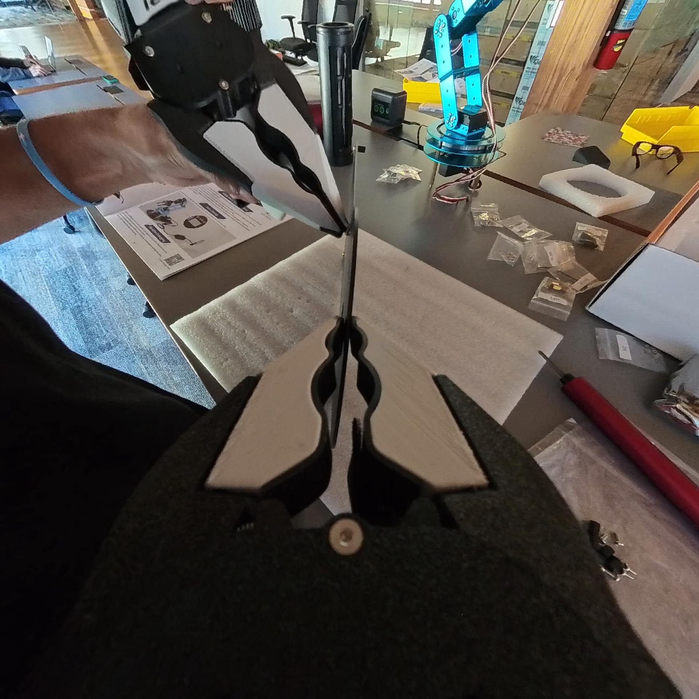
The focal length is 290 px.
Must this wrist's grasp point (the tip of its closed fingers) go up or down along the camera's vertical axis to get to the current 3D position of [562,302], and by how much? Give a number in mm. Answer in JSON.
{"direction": "up", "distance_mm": 38}

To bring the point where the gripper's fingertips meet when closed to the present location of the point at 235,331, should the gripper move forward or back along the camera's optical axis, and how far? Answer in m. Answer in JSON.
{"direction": "forward", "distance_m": 0.163}

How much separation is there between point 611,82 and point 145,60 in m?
4.373

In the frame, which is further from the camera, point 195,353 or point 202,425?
point 195,353

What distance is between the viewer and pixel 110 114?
0.727ft

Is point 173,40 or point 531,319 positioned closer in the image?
point 173,40

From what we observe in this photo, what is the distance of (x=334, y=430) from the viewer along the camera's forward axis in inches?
8.54

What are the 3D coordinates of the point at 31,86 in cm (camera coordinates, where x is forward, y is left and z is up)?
(244.2, 264.8, 218.7)

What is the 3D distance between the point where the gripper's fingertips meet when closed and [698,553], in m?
0.285

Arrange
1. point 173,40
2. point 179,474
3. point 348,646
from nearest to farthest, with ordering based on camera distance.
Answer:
point 348,646
point 179,474
point 173,40

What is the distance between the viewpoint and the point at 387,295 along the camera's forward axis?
347 millimetres

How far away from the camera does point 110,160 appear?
236 mm

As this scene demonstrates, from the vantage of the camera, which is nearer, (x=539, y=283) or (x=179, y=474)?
(x=179, y=474)

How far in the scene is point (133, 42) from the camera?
0.571ft

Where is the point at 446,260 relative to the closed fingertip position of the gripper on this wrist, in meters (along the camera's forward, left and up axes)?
(0.235, -0.130, 0.102)

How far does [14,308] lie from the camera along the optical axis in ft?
0.635

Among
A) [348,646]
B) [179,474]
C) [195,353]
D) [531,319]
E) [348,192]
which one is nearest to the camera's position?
[348,646]

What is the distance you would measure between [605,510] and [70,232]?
3415 mm

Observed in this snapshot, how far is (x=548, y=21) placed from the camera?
8.722 feet

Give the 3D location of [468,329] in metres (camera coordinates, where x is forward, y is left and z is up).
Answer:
(0.315, -0.127, 0.021)

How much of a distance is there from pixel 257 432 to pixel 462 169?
0.585m

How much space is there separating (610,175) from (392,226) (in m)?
0.404

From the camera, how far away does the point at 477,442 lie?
0.073 metres

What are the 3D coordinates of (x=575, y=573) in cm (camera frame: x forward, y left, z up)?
(5.0, -3.9, -3.8)

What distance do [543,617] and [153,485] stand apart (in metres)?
0.075

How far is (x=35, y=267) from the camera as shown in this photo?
82.96 inches

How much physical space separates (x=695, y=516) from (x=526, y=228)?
0.370 m
